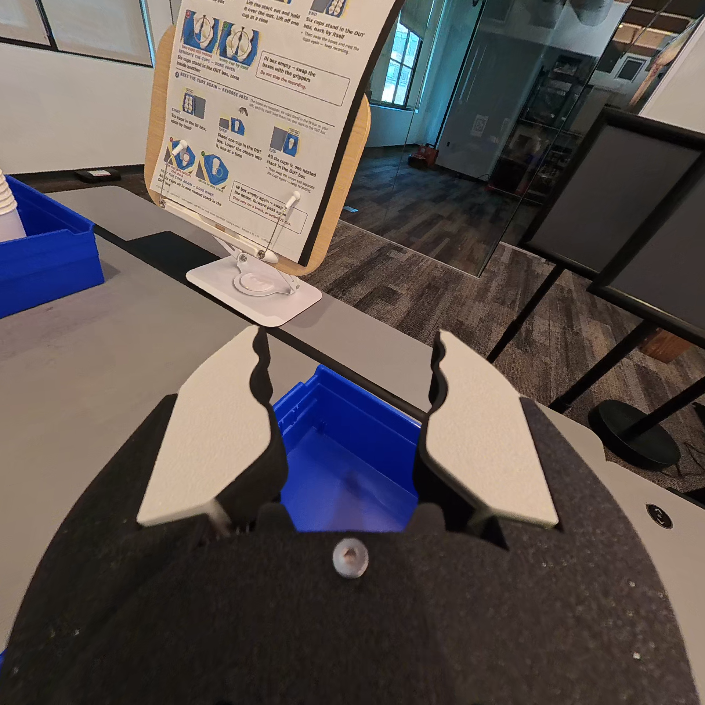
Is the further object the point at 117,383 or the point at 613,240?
the point at 613,240

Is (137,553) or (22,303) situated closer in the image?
(137,553)

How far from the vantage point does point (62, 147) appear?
7.332 ft

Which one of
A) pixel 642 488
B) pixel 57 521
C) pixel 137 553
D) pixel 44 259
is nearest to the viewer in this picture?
pixel 137 553

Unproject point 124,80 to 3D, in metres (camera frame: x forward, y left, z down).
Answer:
(2.373, 1.828, -2.184)

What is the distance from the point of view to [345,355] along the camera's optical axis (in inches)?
19.77

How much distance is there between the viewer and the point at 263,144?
385 millimetres

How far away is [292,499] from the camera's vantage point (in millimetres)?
318

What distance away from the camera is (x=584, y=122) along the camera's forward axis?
169.06 inches

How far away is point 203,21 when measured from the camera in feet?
1.24

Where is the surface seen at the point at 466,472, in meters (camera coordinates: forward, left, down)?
(0.067, -0.026, 0.027)

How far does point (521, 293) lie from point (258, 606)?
9.820 ft

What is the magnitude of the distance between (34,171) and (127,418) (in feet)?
10.14

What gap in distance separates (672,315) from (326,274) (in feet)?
5.98

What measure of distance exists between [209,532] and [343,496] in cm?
30.1

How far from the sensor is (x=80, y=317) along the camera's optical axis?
0.44 m

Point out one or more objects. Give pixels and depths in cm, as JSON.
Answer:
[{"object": "white stand", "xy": [255, 290], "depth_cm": 56.0}, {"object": "grey table", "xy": [114, 362], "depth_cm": 39.5}]

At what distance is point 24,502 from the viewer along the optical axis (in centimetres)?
27.1
